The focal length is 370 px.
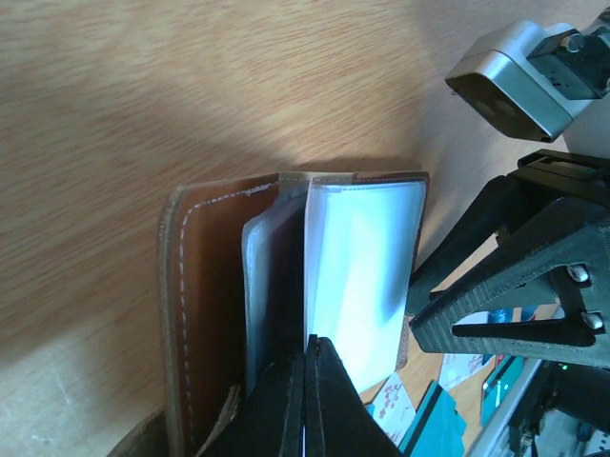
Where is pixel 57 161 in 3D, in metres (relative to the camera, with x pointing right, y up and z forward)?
(-0.055, 0.015, 0.083)

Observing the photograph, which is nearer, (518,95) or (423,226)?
(518,95)

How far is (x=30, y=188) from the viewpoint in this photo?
8.1cm

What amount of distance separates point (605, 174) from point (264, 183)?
132 millimetres

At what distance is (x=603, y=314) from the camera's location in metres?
0.132

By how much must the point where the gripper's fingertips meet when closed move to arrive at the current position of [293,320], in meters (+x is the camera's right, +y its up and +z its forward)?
(-0.003, 0.008, 0.006)

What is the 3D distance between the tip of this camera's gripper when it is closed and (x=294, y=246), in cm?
2.9

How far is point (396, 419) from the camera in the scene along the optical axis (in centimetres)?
21.6

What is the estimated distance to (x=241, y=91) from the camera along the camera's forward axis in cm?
11.0

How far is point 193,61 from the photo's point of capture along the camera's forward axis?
9.9cm

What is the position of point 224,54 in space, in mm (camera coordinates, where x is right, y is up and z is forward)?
(-22, 48, 104)

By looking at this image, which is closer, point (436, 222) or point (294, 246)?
point (294, 246)

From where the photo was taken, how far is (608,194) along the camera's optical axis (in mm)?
127

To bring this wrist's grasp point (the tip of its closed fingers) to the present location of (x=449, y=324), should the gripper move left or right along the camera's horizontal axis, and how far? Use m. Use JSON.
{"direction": "right", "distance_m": 0.059}

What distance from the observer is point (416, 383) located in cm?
22.5

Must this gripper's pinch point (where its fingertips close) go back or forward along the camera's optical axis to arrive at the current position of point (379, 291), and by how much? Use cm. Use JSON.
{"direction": "forward", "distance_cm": 6.3}

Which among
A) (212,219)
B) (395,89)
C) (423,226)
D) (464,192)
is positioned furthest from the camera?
(464,192)

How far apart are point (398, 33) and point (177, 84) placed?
9.8 cm

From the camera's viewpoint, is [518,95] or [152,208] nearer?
[152,208]

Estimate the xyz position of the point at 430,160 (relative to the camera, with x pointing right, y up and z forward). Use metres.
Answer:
(0.063, 0.032, 0.184)

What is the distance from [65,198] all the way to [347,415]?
77 mm

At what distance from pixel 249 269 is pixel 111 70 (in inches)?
2.24

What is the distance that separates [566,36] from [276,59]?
90mm

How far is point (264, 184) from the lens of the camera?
0.094 metres

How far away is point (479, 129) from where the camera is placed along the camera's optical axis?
0.211m

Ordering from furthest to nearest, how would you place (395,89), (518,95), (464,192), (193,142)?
1. (464,192)
2. (395,89)
3. (518,95)
4. (193,142)
